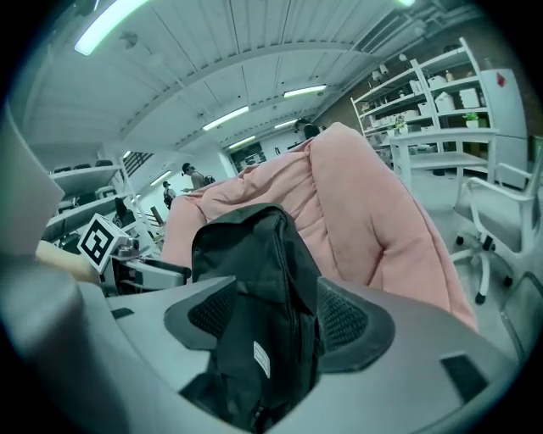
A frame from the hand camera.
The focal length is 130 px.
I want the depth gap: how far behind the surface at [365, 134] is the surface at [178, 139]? approx. 46 centimetres
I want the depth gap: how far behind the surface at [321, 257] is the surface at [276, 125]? approx. 435 centimetres
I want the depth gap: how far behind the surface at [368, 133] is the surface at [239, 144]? approx. 215 centimetres
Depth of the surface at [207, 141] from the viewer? approx. 406 centimetres
